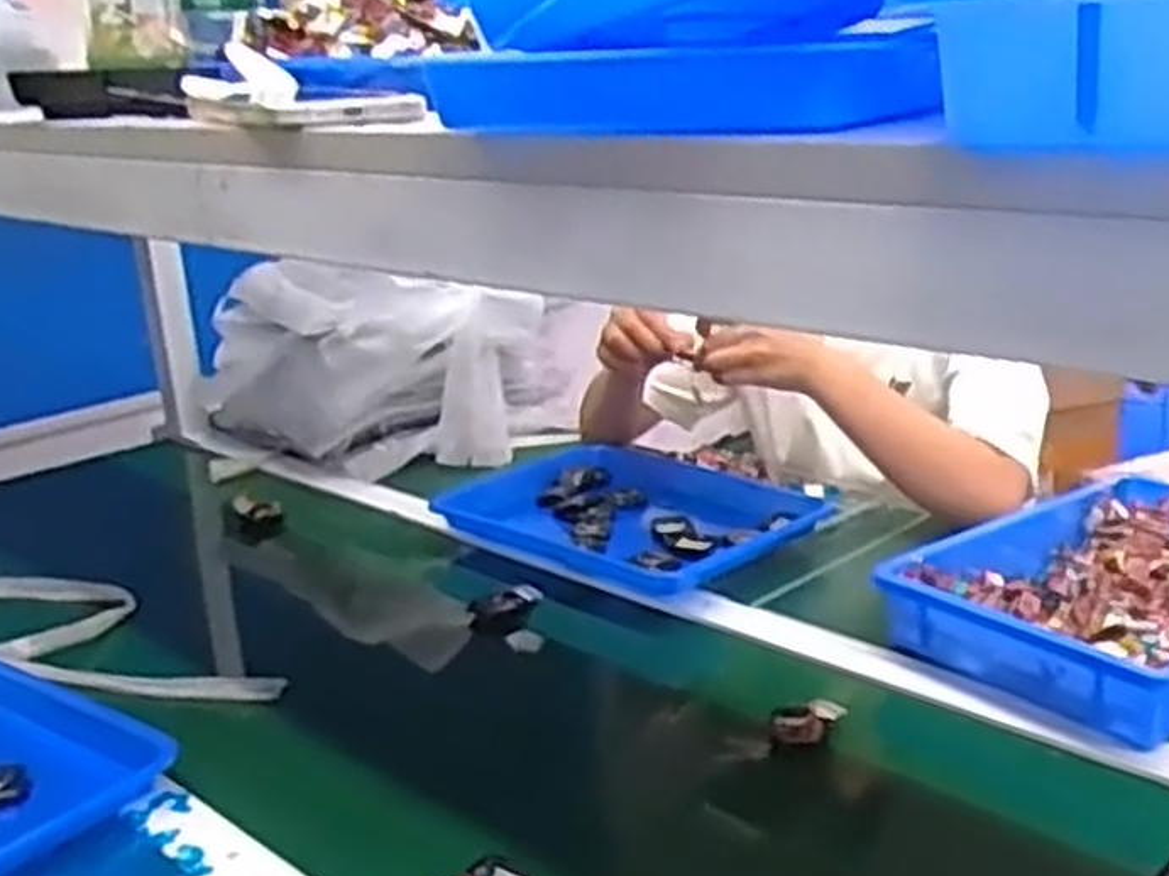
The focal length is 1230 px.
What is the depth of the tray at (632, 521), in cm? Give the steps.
Opposite edges: (432, 501), (831, 511)
Real span ≈ 39.5 cm
Span in pixels = sqrt((831 - 432)^2 + (511 - 501)^2) = 399 px
Distance from the camera = focal length * real span / span in pixels = 1230 * 39.5 / 399 = 121.8 cm
